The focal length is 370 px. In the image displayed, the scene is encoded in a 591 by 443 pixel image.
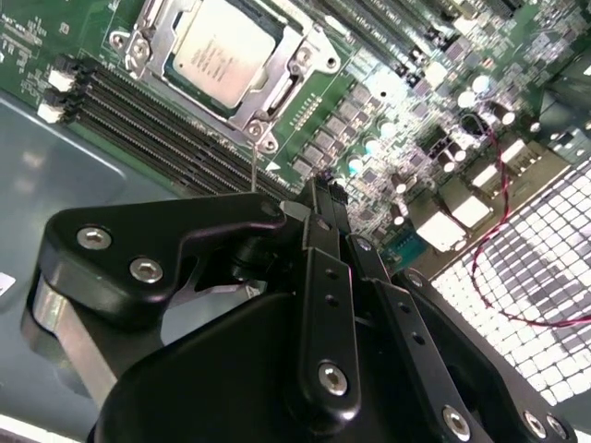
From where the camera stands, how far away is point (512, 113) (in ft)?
0.60

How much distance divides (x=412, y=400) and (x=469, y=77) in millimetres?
172

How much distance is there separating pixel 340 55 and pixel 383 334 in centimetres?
14.7

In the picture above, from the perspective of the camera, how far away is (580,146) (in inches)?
6.80

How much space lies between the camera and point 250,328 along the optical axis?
77mm

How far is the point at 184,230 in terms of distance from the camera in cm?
8.8

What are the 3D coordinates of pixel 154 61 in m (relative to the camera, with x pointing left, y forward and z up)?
(0.071, 0.184, 0.080)

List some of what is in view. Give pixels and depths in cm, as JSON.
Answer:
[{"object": "cpu", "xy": [223, 51], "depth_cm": 17.9}]

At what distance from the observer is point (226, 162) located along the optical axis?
0.22 metres

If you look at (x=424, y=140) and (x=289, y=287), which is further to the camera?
(x=424, y=140)

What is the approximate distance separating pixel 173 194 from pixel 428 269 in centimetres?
16.4

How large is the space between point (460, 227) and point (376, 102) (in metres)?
0.08

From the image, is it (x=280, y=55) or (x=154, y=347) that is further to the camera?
(x=280, y=55)

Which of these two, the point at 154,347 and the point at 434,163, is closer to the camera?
the point at 154,347

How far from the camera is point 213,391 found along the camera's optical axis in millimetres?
61

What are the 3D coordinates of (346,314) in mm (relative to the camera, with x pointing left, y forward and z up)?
(-12, 83, -22)

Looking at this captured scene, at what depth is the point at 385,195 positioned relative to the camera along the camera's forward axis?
0.734 feet

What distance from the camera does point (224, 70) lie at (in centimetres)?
18.4
